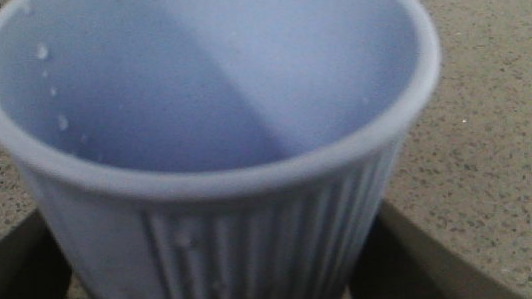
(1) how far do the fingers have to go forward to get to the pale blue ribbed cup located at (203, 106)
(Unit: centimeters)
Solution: 2.6
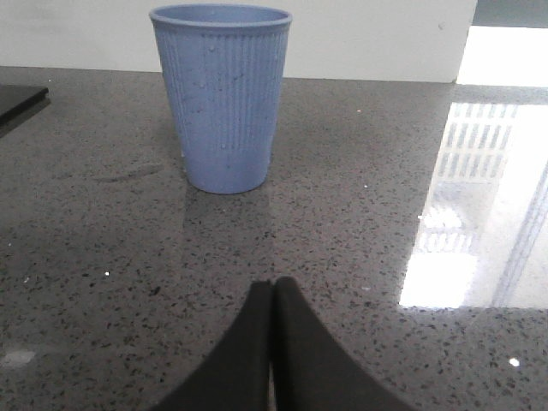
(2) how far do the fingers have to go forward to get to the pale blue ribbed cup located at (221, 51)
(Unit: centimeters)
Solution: 13.4
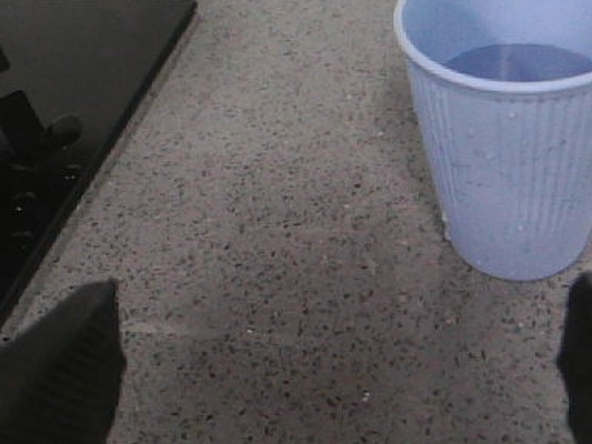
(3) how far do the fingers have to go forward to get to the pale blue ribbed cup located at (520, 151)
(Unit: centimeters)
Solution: 11.3
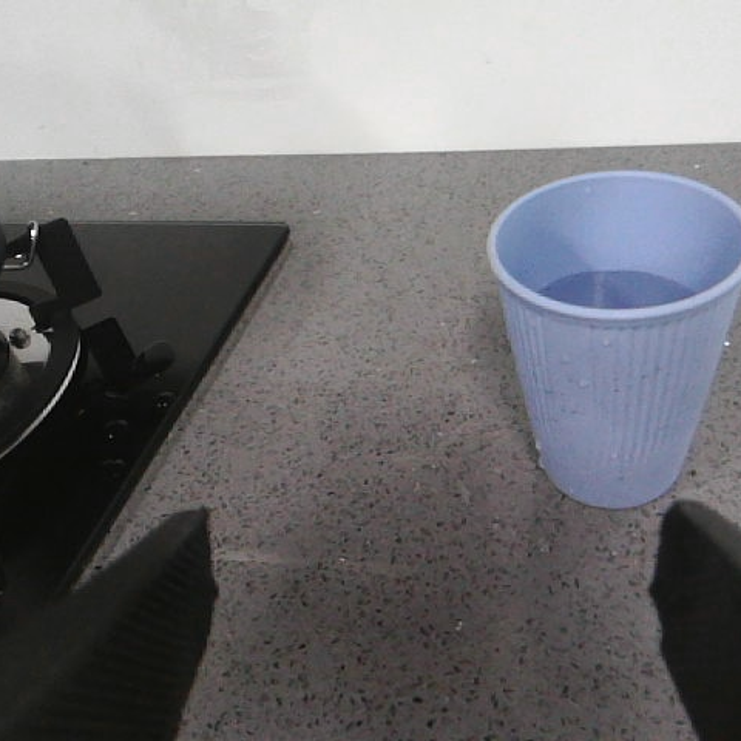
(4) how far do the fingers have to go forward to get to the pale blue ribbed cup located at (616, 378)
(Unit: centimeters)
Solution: 11.3
